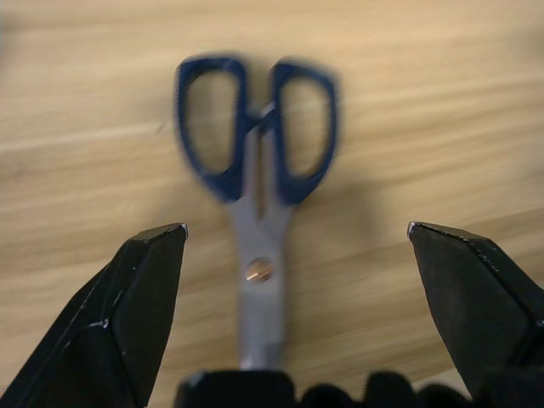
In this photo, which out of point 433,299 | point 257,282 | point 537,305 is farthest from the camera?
point 257,282

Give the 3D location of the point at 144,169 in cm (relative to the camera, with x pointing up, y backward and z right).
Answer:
(1.6, -15.1, -5.8)

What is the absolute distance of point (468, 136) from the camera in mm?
177

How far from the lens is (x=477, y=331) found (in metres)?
0.074

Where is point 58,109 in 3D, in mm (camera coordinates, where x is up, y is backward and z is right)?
(44, -151, -98)

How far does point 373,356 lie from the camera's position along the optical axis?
14.3 cm

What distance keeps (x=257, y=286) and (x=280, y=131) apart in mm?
69

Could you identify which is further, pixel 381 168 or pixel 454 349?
pixel 381 168

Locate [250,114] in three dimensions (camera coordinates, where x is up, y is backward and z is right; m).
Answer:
(0.041, -0.151, -0.010)

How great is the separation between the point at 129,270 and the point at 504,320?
0.255 feet

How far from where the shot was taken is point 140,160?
0.498ft

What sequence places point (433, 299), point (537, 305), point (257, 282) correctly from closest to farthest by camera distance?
point (537, 305), point (433, 299), point (257, 282)

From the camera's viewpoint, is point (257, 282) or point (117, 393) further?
point (257, 282)

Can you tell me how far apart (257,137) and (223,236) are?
0.047 meters

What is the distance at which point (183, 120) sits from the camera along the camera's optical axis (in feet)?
0.481

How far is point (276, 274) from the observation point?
136mm

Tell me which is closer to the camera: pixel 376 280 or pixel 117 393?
pixel 117 393

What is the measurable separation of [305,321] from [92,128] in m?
0.128

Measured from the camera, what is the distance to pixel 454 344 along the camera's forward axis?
0.081m

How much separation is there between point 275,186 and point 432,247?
70 mm

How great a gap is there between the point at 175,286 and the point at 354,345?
0.088 m

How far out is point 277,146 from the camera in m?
0.149

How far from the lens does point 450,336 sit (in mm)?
84
